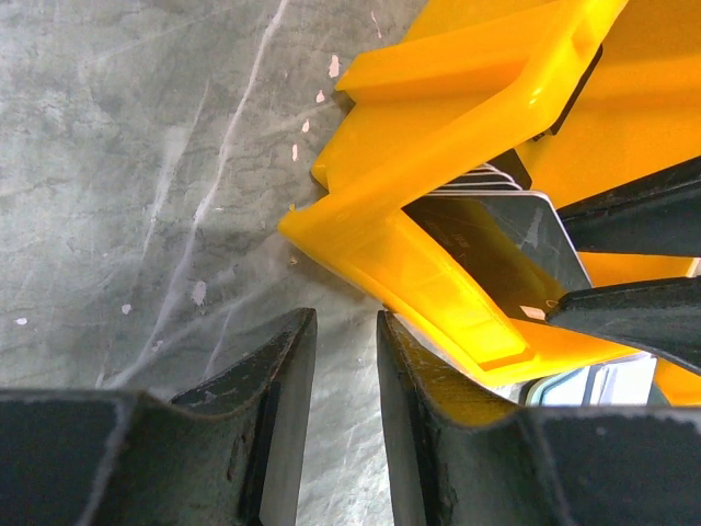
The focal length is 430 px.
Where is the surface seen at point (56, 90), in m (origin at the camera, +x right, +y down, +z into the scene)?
(-0.067, -0.040, 0.097)

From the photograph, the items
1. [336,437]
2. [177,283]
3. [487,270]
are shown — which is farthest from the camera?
[336,437]

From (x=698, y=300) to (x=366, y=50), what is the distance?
0.117m

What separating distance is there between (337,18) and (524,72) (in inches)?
3.09

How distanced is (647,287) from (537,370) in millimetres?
76

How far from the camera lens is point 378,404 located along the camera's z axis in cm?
18.6

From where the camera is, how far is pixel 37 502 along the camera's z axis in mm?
30

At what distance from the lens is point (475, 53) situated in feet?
0.298

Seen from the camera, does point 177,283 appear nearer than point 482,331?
Yes

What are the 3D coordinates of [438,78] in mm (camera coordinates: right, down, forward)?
(21, -43, 98)

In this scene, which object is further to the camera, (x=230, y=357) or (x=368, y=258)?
(x=230, y=357)

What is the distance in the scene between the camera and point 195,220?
0.122 metres

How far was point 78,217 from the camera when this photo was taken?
0.105 m

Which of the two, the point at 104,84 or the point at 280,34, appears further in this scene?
the point at 280,34

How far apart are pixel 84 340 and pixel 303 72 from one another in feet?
0.324

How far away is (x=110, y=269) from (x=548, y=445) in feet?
0.370

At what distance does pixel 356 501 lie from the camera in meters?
0.192

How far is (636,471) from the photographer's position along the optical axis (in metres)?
0.031

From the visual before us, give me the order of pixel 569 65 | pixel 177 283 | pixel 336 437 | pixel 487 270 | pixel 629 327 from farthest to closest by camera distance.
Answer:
pixel 336 437, pixel 487 270, pixel 177 283, pixel 629 327, pixel 569 65

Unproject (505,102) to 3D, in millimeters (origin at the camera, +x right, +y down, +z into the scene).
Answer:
(28, -30, 77)

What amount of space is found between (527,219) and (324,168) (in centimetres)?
6.1

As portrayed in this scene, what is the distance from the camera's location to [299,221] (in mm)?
105

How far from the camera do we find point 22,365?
0.106 metres
